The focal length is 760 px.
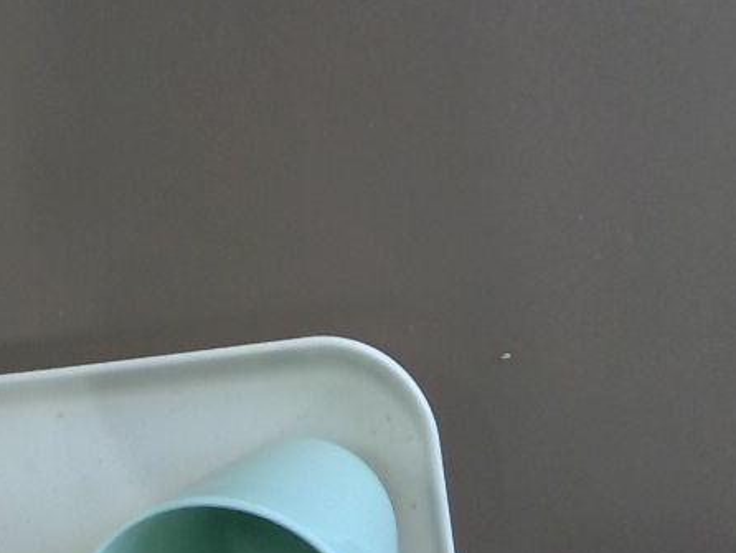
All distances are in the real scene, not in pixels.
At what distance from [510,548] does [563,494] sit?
0.024 m

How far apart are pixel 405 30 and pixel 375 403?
0.118 metres

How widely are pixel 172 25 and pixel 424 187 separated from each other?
3.93 inches

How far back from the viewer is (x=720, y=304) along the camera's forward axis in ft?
0.751

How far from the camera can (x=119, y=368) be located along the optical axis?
0.839ft

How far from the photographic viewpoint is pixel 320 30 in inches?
9.42

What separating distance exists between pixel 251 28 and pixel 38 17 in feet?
0.252

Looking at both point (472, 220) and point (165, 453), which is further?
point (165, 453)

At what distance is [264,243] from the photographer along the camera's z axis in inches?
9.76

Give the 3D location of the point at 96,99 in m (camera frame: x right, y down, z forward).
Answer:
(-0.092, -0.060, 0.253)

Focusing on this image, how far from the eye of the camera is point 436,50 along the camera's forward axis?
235 millimetres

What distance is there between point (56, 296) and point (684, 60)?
0.215 m

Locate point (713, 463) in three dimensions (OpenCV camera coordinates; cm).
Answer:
(10.2, 5.5, 23.3)

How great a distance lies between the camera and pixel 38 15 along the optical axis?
254 mm

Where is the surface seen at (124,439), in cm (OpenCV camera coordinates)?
(-8.3, 5.5, 26.0)

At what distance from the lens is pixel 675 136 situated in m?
0.227

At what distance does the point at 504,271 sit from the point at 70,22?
0.549 feet

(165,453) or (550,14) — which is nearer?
(550,14)

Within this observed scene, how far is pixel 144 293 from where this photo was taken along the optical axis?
256mm

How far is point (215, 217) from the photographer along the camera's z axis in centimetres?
25.0
